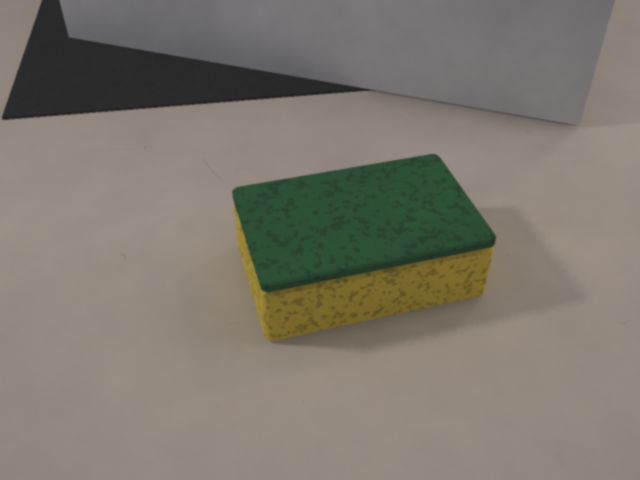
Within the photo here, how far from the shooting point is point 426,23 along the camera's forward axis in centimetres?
46.2

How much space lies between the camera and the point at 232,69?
53.0cm

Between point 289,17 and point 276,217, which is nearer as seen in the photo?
point 276,217

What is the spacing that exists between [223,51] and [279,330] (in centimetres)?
27.8

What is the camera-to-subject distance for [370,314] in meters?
0.340

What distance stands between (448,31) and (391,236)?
194 millimetres

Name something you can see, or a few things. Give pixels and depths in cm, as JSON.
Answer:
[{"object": "sponge", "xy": [359, 244], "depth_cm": 32.7}]

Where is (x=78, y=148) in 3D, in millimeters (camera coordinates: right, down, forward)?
(-156, -59, 456)

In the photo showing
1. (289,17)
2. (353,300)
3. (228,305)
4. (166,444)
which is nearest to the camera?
(166,444)

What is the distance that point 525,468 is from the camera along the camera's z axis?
0.935ft

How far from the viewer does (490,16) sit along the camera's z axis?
44.5cm

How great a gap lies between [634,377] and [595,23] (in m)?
0.223

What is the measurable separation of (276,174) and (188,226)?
68 millimetres

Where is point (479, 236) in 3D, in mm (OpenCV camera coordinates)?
(75, -2, 331)

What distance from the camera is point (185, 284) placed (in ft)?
1.193

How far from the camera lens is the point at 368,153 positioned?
1.481ft

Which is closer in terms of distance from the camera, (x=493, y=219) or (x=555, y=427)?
(x=555, y=427)

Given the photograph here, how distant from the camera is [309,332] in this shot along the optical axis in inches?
13.22
